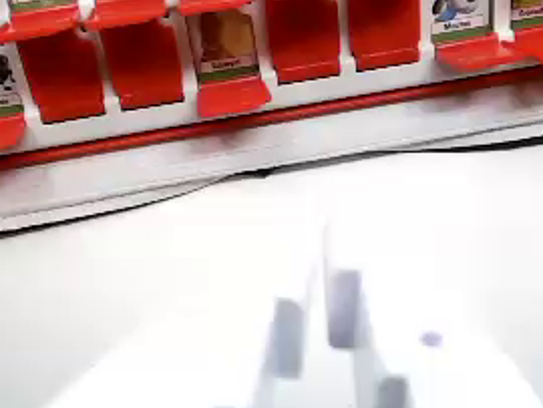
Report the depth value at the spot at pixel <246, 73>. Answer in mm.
274mm.

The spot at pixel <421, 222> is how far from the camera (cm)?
29cm.

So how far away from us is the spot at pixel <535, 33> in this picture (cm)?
28cm.

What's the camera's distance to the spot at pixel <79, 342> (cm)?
28cm.

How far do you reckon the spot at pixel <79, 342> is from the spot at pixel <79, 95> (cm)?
10cm.

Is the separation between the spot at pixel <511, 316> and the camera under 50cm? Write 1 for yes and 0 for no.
1

